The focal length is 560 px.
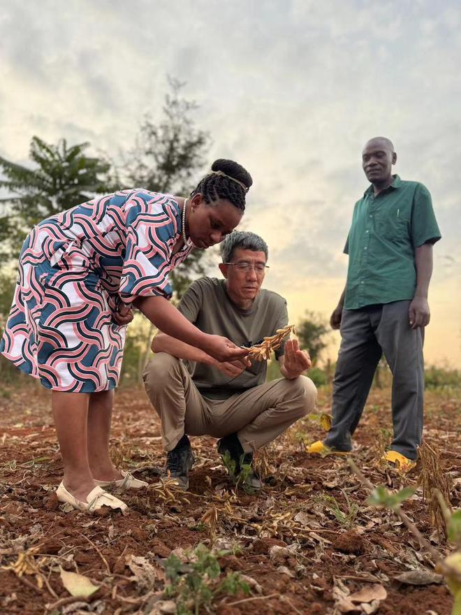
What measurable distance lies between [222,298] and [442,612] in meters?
1.96

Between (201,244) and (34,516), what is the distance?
1496mm

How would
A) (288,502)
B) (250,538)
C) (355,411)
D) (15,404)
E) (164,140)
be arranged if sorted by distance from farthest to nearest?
(164,140)
(15,404)
(355,411)
(288,502)
(250,538)

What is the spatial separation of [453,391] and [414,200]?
6626 millimetres

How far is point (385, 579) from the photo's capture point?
6.82ft

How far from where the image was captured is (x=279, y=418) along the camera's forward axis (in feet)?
10.3

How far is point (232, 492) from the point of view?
117 inches

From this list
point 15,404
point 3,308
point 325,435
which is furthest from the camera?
point 3,308

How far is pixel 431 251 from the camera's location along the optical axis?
4008 mm

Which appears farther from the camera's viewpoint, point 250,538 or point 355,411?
point 355,411

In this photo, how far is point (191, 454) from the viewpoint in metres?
3.21

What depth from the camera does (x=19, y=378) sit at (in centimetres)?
1653

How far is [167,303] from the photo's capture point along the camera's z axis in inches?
92.8

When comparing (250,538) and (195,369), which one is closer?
(250,538)

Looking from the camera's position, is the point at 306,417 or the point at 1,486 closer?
the point at 1,486

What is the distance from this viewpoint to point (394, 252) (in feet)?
13.3

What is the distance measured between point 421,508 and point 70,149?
1805 cm

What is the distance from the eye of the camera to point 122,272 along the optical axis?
244 cm

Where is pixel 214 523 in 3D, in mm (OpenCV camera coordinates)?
(-65, 853, 2199)

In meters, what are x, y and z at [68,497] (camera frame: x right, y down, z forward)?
(-0.77, 0.90, 2.64)

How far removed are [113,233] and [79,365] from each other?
64cm

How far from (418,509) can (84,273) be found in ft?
6.83

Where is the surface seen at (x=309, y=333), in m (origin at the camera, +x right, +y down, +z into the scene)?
(2.14, 0.69, 14.98)
